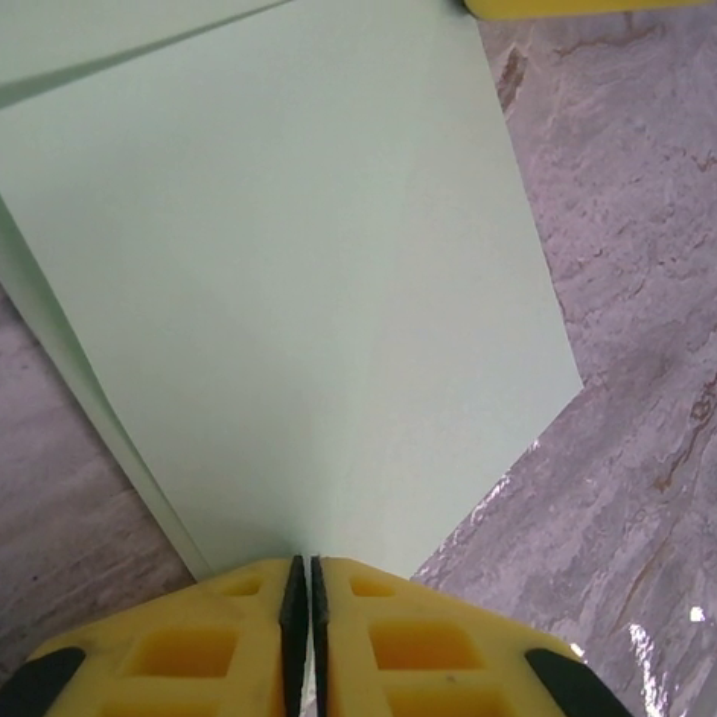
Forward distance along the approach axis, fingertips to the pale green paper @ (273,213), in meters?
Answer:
0.02
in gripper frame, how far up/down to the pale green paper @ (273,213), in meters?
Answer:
up by 0.05
